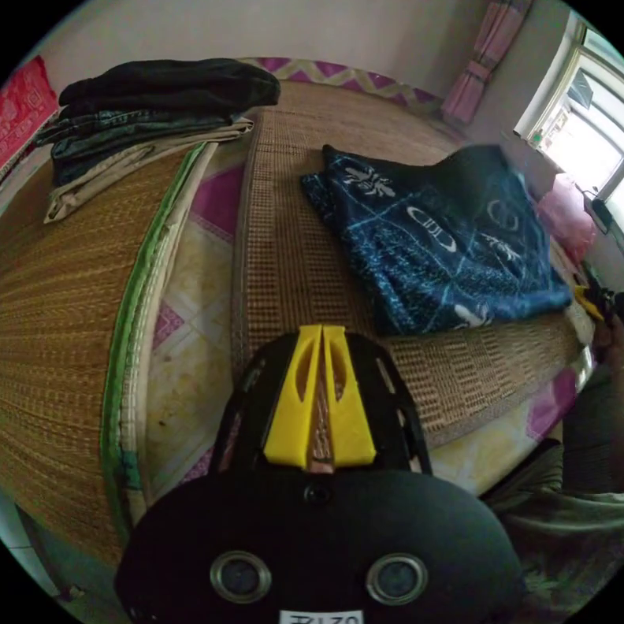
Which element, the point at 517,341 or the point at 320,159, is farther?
the point at 320,159

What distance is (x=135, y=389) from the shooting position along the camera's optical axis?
0.488 feet

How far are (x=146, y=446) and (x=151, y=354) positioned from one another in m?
0.09

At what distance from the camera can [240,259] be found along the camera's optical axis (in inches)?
9.14

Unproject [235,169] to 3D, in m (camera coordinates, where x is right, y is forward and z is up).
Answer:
(-0.141, 0.342, 0.256)

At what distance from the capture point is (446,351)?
0.23 metres

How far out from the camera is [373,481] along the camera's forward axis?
1.77 inches

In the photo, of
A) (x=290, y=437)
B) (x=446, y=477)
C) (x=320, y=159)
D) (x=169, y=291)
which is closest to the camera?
(x=290, y=437)

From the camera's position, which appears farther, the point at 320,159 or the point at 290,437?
the point at 320,159

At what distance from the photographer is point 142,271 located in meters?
0.20

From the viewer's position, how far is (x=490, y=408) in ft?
0.65

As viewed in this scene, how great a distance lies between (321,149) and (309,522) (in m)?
0.55

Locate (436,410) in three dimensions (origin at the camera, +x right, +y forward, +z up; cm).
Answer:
(12.7, 19.0, -10.0)

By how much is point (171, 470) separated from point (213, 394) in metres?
0.08

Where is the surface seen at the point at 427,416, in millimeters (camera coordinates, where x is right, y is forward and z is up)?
(113, 184, -102)

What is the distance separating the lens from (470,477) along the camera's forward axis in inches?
6.32

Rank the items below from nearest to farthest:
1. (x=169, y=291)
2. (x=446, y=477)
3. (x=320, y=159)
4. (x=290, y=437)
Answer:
(x=290, y=437) → (x=446, y=477) → (x=169, y=291) → (x=320, y=159)

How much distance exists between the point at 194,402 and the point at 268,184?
311mm

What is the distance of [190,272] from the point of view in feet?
0.77

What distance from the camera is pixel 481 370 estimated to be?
0.718ft

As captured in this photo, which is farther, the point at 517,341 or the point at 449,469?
the point at 517,341

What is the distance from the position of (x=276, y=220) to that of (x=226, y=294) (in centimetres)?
11.9

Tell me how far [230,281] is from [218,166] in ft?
0.89
